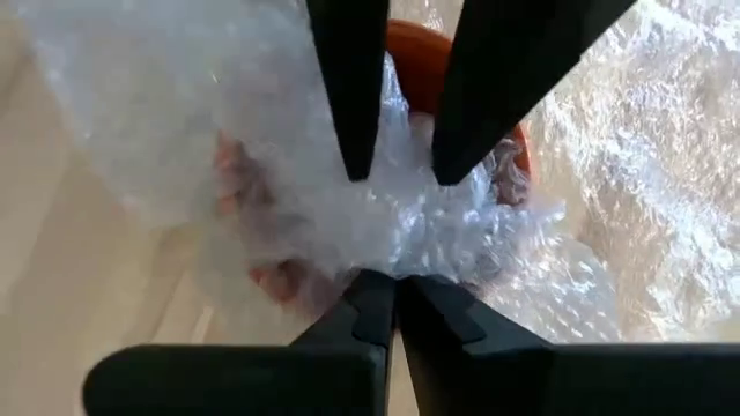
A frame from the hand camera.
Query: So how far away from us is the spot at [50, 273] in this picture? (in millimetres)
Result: 175 millimetres
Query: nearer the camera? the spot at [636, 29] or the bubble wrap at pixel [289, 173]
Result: The bubble wrap at pixel [289, 173]
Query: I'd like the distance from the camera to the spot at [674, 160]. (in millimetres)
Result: 214 millimetres
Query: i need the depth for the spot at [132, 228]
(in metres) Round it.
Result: 0.18 metres
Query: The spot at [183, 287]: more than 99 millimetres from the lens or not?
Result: Yes
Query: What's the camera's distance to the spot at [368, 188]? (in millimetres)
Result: 101 millimetres
